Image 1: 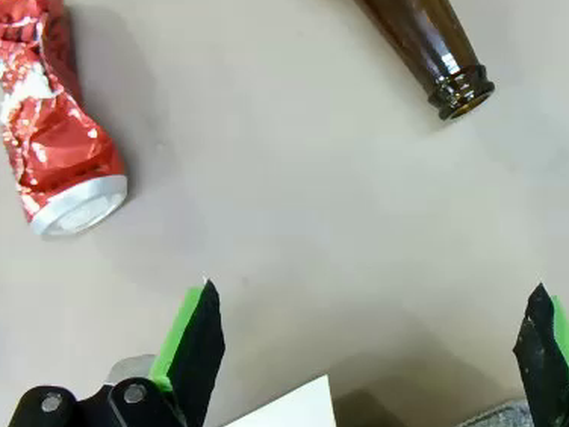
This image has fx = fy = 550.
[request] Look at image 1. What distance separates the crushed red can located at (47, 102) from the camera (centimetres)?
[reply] around 23.2cm
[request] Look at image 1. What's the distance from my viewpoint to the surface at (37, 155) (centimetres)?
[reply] around 22.9cm
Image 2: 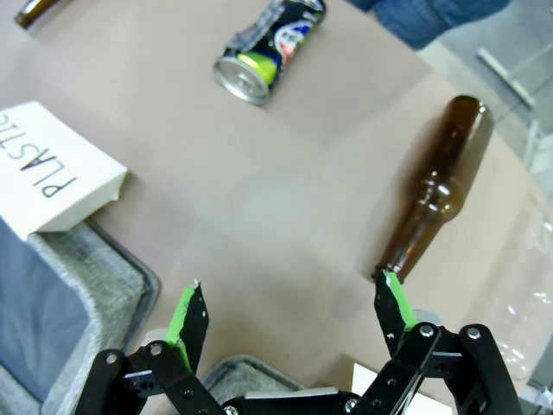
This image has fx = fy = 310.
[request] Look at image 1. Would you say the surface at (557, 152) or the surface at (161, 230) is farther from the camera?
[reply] the surface at (161, 230)
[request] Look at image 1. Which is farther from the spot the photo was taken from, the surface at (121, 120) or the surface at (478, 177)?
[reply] the surface at (121, 120)
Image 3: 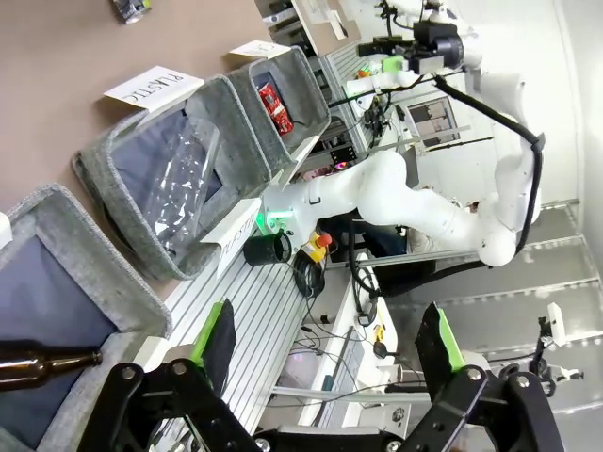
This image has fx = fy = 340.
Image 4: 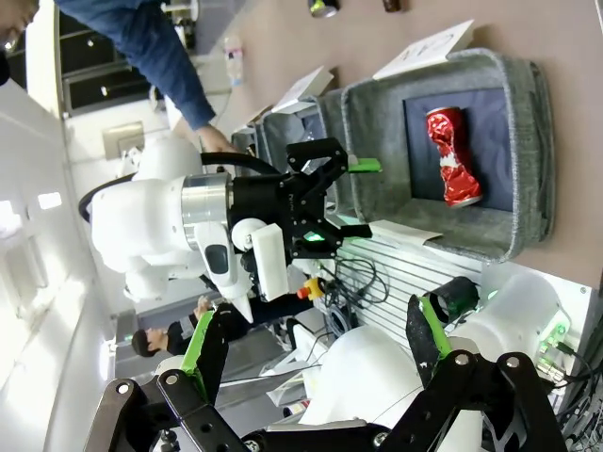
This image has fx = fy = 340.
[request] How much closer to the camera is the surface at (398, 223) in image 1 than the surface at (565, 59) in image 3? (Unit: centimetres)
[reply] 172.4cm
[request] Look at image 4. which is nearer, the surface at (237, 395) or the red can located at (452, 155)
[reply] the red can located at (452, 155)
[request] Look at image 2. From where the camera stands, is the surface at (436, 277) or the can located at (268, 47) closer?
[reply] the can located at (268, 47)
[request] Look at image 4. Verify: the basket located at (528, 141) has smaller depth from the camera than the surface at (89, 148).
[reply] yep
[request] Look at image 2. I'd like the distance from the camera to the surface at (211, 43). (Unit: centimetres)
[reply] around 26.3cm
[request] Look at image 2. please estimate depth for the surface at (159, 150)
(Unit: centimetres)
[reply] around 24.8cm
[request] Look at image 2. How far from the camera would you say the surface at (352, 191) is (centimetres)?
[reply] around 26.5cm
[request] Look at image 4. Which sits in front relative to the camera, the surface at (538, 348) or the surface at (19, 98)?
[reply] the surface at (538, 348)
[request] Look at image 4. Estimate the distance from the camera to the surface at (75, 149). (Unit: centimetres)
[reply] around 458.8cm
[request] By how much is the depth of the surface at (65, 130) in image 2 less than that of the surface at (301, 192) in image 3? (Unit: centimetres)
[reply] 71.7cm
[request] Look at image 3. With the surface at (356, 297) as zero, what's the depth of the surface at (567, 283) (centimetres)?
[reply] around 108.9cm
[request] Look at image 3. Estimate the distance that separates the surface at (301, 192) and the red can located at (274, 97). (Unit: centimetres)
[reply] around 27.3cm
